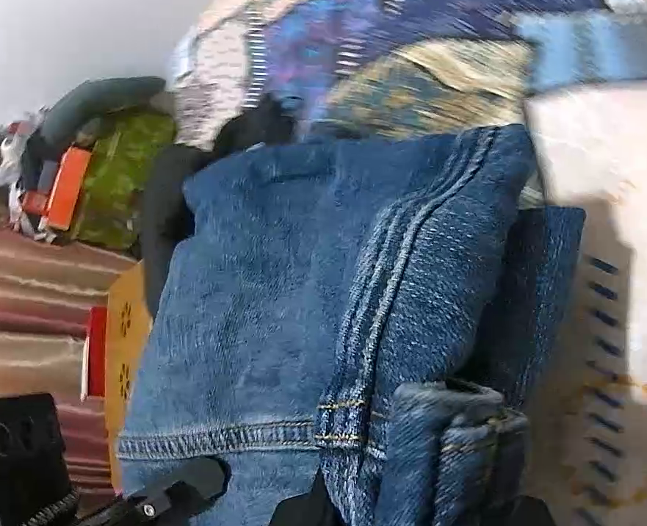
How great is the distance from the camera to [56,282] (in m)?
1.62

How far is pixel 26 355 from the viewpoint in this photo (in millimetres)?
1405

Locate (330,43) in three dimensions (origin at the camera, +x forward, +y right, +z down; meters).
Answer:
(0.344, -0.002, -0.182)

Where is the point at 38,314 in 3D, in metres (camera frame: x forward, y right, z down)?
(1.562, -1.161, 0.142)

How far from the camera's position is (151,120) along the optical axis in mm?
1591

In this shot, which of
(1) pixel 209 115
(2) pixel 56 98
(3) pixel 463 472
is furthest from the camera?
(2) pixel 56 98

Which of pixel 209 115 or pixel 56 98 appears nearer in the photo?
pixel 209 115

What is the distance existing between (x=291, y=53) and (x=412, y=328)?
39.9cm

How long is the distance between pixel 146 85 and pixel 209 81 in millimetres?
1188

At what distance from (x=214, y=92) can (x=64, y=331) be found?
1445mm

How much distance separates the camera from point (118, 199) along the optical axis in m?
1.54

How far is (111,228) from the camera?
5.559ft

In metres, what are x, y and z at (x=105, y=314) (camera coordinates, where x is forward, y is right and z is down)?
(1.218, -0.645, 0.122)

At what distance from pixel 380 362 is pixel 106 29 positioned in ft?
5.63

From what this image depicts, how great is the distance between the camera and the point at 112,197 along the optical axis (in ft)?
5.00

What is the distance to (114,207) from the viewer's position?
62.25 inches

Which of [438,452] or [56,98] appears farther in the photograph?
[56,98]

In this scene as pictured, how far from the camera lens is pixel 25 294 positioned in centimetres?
154.5

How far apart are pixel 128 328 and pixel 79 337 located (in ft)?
3.04

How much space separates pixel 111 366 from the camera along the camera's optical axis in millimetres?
911

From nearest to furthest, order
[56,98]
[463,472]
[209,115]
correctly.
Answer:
[463,472] → [209,115] → [56,98]
